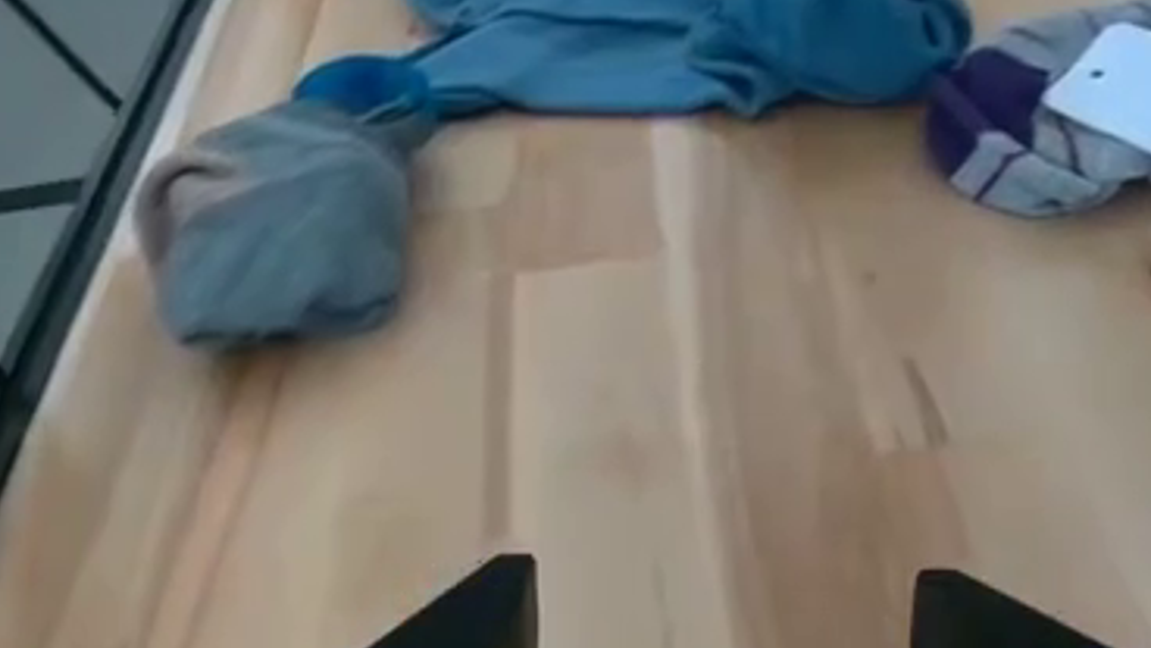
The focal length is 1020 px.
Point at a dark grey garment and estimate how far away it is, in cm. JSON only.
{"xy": [273, 205], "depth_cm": 27.2}
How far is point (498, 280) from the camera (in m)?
0.298
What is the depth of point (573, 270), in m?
0.296
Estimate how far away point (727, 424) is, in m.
0.252
